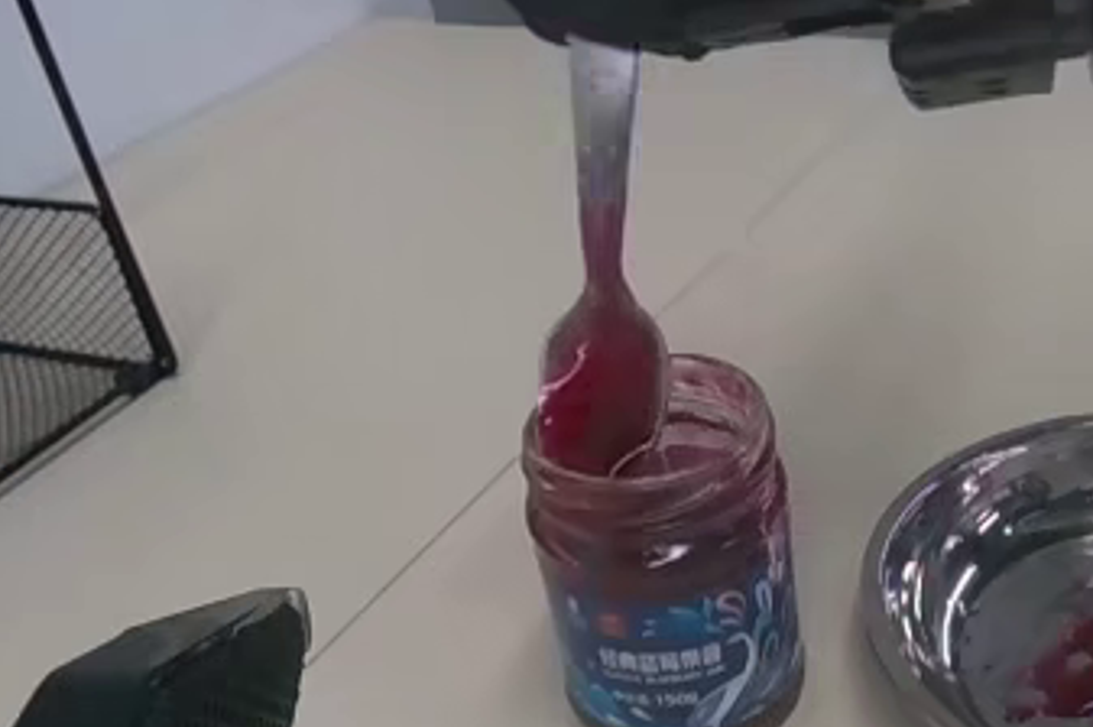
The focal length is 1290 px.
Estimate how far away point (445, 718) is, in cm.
31.3
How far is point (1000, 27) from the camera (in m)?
0.218
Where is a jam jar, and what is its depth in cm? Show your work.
Location: (666, 556)
Opposite edges: (549, 590), (786, 537)
Apparent size = sqrt((786 - 549)**2 + (590 - 537)**2) = 243 px
Actual size ~ 5.0 cm
Distance from the camera = focal length * actual size / apparent size = 1290 * 5.0 / 243 = 26.5 cm
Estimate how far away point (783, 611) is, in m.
0.277
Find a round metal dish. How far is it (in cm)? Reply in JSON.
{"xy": [1065, 524], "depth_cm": 31.9}
